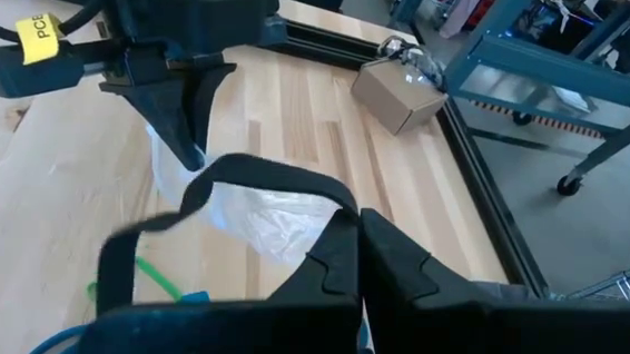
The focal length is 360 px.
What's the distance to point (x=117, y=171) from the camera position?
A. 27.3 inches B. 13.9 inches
B.
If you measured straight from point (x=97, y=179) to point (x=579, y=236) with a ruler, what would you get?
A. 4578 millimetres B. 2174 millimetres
B.
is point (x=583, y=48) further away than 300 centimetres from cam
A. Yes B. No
B.
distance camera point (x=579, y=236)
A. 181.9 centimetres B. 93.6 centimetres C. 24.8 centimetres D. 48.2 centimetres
A.
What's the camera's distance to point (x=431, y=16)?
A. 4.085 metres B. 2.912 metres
B.
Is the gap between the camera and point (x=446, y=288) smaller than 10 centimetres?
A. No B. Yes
B.
